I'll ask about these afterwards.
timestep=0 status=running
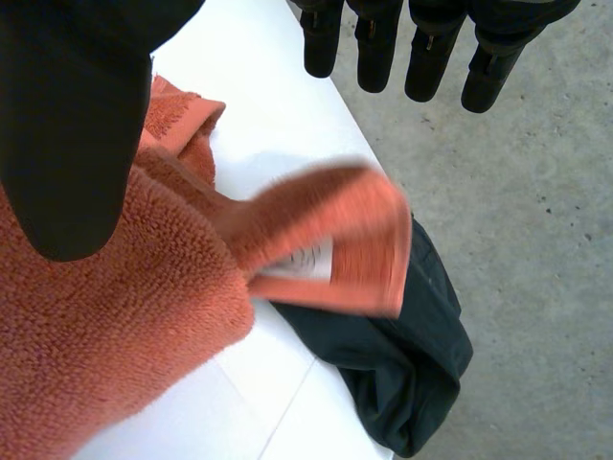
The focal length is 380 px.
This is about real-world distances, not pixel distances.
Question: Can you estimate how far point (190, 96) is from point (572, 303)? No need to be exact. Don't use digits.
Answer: seventy-two centimetres

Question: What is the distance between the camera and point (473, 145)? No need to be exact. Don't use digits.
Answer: sixty-three centimetres

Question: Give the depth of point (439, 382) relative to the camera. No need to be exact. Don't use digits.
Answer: thirty centimetres

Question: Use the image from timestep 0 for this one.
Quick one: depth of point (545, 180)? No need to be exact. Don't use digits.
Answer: sixty-one centimetres

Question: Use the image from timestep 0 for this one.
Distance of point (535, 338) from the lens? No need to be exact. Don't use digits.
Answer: seventy-one centimetres

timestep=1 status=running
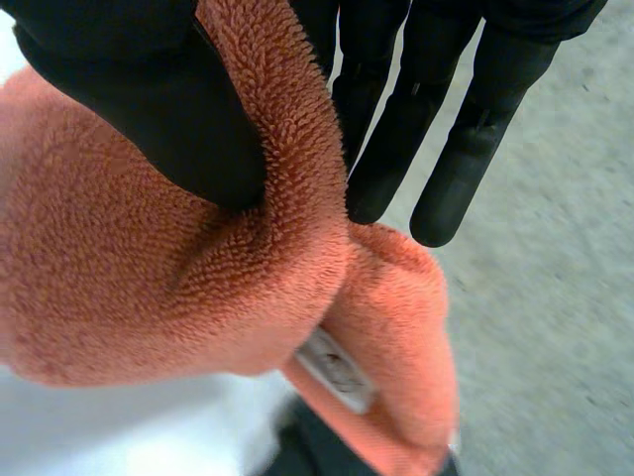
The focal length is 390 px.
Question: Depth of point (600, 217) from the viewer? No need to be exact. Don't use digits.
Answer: fifty-six centimetres

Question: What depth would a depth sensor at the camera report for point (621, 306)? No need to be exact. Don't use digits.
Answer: fifty-five centimetres

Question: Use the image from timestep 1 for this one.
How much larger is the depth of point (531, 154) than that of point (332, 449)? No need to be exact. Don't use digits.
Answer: twenty-seven centimetres

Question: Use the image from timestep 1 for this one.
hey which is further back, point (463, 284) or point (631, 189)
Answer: point (463, 284)

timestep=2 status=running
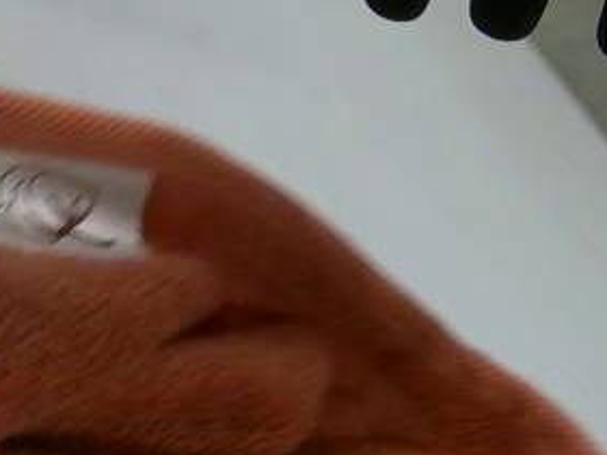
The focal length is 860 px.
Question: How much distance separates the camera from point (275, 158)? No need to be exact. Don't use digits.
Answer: thirty-four centimetres

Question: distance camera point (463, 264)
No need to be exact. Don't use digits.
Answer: thirty-seven centimetres

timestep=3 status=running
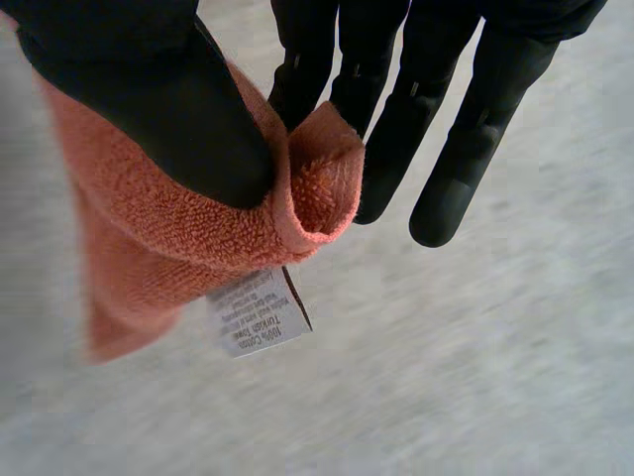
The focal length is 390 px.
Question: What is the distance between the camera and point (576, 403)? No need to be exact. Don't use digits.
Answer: sixty-nine centimetres

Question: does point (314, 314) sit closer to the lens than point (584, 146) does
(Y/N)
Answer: Y

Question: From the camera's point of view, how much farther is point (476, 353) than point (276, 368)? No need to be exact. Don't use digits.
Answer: nine centimetres

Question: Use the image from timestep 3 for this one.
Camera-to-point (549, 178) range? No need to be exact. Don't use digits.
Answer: sixty-nine centimetres

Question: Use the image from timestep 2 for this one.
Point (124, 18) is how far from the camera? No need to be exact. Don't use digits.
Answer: thirty-four centimetres

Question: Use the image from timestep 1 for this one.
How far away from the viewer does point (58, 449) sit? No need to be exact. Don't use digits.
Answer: twenty-two centimetres

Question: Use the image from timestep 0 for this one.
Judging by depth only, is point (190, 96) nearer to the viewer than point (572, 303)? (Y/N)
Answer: Y

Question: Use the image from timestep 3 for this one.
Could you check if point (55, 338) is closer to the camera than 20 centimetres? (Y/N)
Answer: N

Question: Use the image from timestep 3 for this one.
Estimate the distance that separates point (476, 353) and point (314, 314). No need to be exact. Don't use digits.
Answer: twenty-nine centimetres

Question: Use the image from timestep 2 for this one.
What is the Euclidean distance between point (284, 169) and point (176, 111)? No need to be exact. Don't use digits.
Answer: five centimetres

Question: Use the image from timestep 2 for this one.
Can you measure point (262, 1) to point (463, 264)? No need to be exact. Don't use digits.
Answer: seventeen centimetres

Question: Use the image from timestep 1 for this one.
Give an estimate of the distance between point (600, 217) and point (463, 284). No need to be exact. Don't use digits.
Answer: twenty-two centimetres

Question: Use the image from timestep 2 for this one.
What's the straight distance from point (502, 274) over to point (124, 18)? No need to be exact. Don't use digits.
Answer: nineteen centimetres

